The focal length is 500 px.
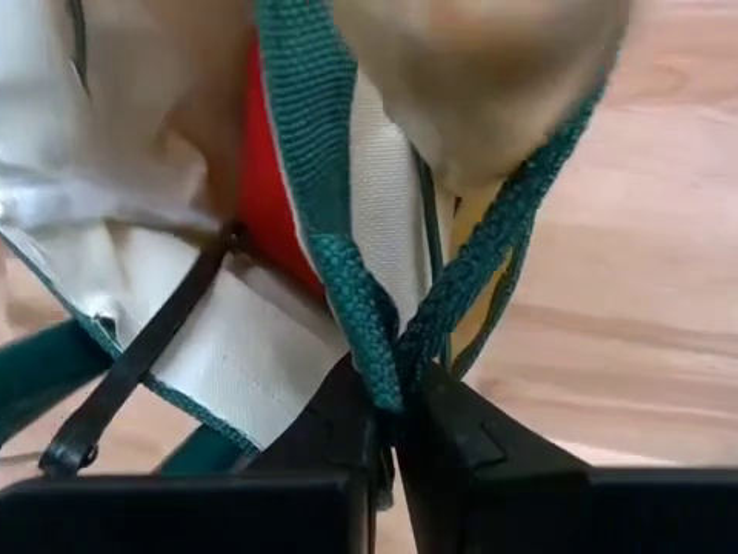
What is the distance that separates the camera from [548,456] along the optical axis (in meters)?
0.062

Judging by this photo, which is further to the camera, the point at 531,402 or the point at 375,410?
the point at 531,402

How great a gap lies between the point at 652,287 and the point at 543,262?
0.040m

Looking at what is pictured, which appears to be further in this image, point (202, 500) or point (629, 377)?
point (629, 377)

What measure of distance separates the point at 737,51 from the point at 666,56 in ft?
0.067

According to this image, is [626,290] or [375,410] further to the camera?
[626,290]

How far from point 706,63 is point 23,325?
36.3cm

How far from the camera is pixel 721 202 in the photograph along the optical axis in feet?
0.592

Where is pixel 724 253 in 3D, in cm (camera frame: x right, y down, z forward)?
(12.7, -0.8, 18.3)

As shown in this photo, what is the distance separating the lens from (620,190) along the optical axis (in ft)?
0.620

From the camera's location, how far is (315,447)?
0.062 m

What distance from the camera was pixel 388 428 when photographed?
0.263ft

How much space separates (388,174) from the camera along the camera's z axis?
8.9cm

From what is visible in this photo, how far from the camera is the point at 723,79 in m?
0.175

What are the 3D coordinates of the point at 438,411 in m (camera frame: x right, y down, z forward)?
(0.010, 0.020, 0.074)

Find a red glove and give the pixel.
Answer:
[266,183]

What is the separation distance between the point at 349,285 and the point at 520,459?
0.036 m

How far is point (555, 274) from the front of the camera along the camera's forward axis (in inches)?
7.90
